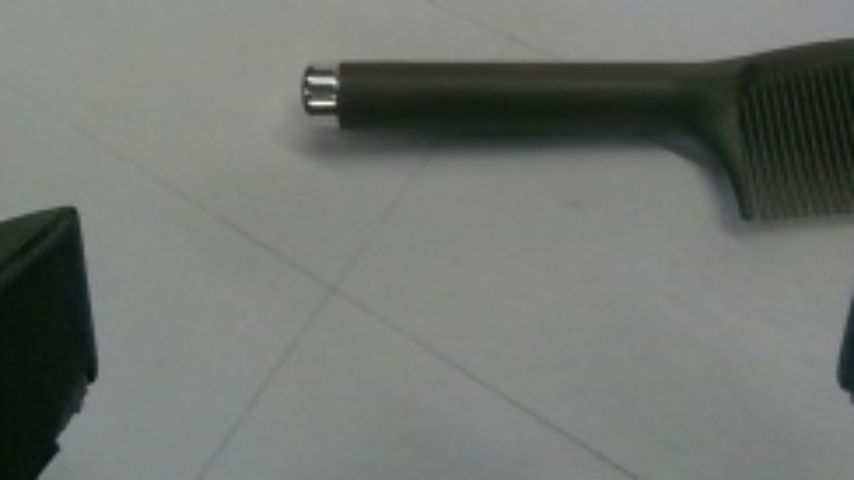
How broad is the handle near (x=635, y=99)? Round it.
~0.02 metres

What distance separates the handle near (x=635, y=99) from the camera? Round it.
~0.20 metres

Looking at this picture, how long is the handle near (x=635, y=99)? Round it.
~0.11 metres

